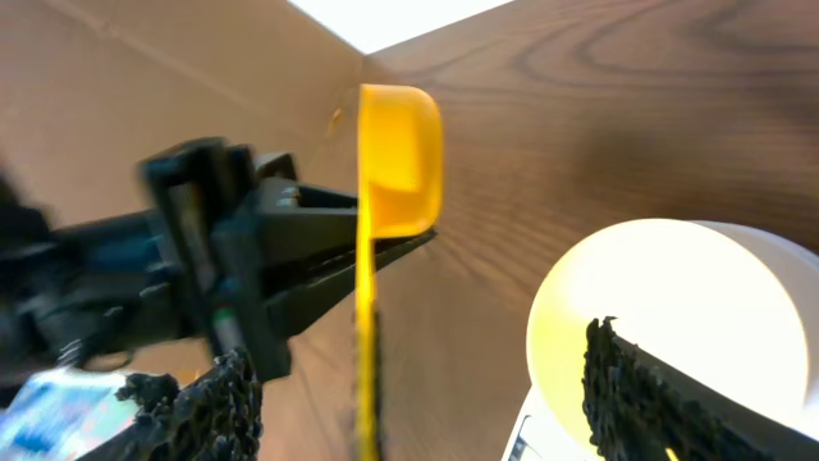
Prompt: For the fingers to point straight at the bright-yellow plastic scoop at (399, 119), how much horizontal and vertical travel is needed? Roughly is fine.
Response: 0 centimetres left and 4 centimetres up

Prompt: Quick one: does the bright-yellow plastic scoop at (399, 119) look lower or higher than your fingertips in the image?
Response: higher

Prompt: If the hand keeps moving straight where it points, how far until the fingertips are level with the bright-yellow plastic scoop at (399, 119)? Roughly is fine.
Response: 8 centimetres

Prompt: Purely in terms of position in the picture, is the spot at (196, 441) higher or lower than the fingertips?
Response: lower

